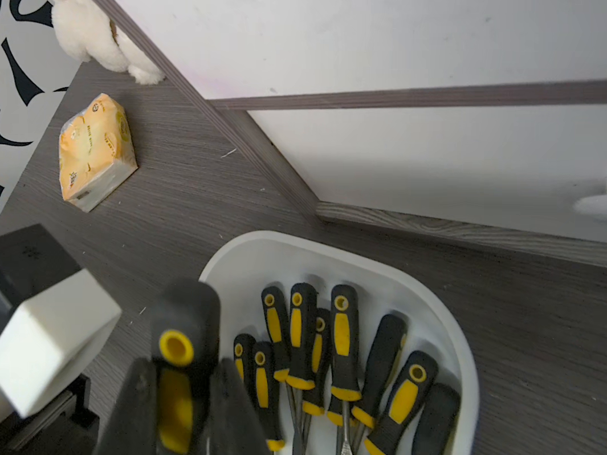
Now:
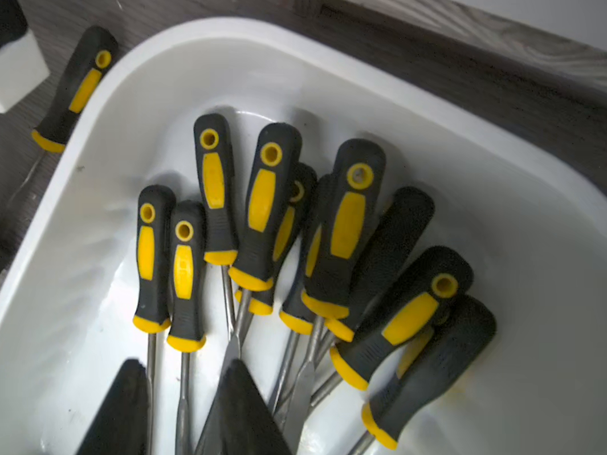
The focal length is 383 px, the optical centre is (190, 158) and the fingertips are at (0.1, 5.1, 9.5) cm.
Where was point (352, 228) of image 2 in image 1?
[344, 335]
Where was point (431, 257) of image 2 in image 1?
[409, 357]
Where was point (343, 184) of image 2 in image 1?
[334, 309]
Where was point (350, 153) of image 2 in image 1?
[335, 291]
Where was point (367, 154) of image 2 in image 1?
[344, 290]
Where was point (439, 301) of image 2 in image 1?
[417, 385]
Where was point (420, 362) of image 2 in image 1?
[418, 435]
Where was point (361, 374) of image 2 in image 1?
[386, 453]
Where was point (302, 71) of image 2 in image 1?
[305, 254]
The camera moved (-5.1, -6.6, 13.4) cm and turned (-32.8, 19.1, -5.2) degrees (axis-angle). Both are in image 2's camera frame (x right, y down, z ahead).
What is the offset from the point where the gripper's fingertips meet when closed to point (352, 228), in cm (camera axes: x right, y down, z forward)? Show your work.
Match in image 1: (344, 335)
Lens distortion: small
With the camera's turn undone = (344, 335) rotated by (32.8, -19.1, 5.2) degrees = (194, 105)
Shift in x = 194 − 352 = -158 px
Pixels from centre = 194 − 190 = 4 px
Depth = (focal length × move right − pixels from centre × move ahead) ÷ shift = (383 × (-5.1) − 4 × 13.4) ÷ (-158) = (-1953.3 − 53.6) ÷ (-158) = -2006.9 ÷ (-158) = 12.7 cm
Right of the camera = (x − centre x) × depth ÷ focal length = (352 − 190) × 12.7 ÷ 383 = 5.4 cm
Down from the camera = (y − centre y) × depth ÷ focal length = (228 − 158) × 12.7 ÷ 383 = 2.3 cm
From the fingertips = (right, down, depth) − fingertips = (5.4, 2.3, 12.7) − (0.1, 5.1, 9.5) = (5.3, -2.8, 3.2) cm
Would closing now pinch that exact spot? no
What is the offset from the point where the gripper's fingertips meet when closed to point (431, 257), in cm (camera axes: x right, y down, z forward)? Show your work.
Match in image 1: (409, 357)
Lens distortion: small
With the camera's turn undone = (409, 357) rotated by (32.8, -19.1, 5.2) degrees = (240, 123)
Shift in x = 240 − 431 = -191 px
Pixels from centre = 240 − 190 = 50 px
Depth = (focal length × move right − pixels from centre × move ahead) ÷ shift = (383 × (-5.1) − 50 × 13.4) ÷ (-191) = (-1953.3 − 670) ÷ (-191) = -2623.3 ÷ (-191) = 13.7 cm
Right of the camera ≈ 8.6 cm
Down from the camera ≈ 3.3 cm
From the fingertips = (right, down, depth) − fingertips = (8.6, 3.3, 13.7) − (0.1, 5.1, 9.5) = (8.5, -1.8, 4.2) cm
Would closing now pinch that exact spot? no
